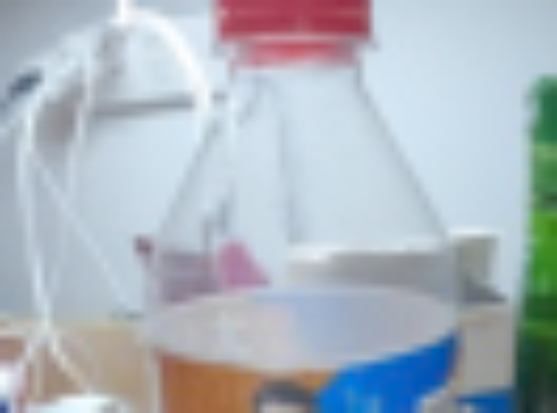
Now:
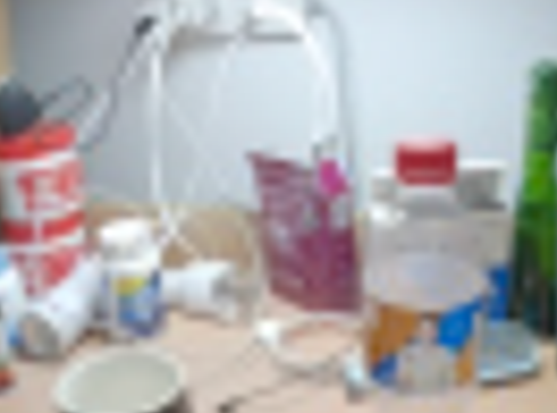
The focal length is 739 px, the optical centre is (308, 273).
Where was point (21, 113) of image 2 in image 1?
out of view
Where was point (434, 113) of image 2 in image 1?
[407, 188]
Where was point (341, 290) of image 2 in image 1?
out of view
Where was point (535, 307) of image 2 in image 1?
out of view
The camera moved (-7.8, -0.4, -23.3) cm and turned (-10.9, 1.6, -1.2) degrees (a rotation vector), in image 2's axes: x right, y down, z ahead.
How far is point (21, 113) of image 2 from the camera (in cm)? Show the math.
In image 1: out of view, so can't triangulate
Estimated depth ≈ 74.8 cm
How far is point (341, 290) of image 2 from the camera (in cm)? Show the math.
In image 1: out of view, so can't triangulate
Estimated depth ≈ 74.4 cm
